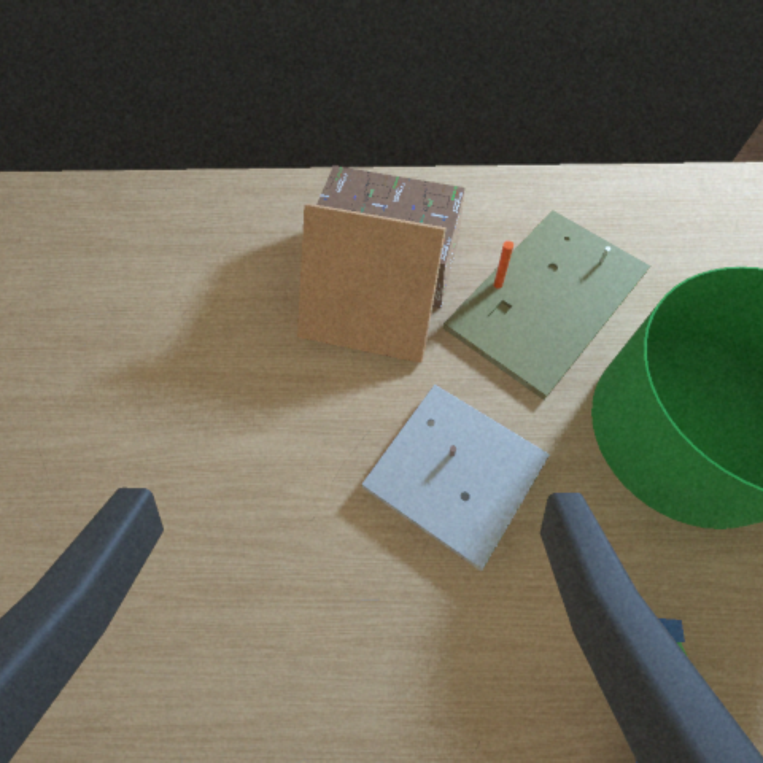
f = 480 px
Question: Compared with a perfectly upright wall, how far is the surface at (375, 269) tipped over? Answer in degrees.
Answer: 41 deg.

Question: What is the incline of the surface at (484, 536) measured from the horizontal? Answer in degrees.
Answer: 0 deg.

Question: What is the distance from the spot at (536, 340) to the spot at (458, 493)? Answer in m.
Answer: 0.156 m.

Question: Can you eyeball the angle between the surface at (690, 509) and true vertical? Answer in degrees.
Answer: 0 deg.

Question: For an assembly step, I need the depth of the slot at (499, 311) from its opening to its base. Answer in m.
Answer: 0.005 m.

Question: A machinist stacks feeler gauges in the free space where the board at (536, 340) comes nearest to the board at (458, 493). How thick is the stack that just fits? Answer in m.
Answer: 0.045 m.

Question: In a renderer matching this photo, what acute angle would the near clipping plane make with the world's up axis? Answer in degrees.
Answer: 65 deg.

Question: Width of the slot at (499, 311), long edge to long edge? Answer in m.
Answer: 0.011 m.

